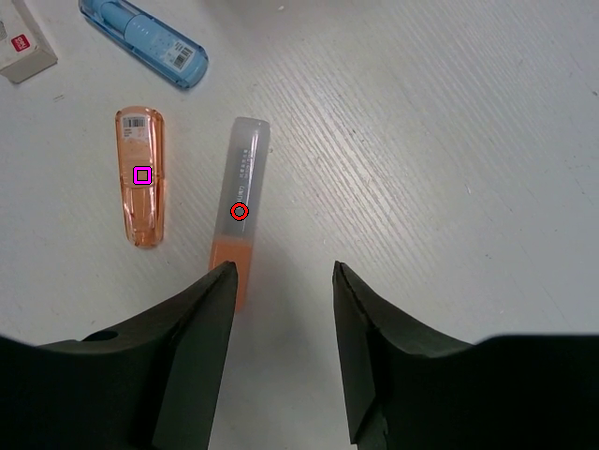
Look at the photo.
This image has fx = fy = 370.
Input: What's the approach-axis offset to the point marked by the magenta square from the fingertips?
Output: Approx. 8.3 cm.
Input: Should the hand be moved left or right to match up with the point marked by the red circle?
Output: Left.
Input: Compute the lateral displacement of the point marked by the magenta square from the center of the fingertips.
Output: That's 8.9 cm to the left.
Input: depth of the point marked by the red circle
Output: Somewhere near 21.9 cm.
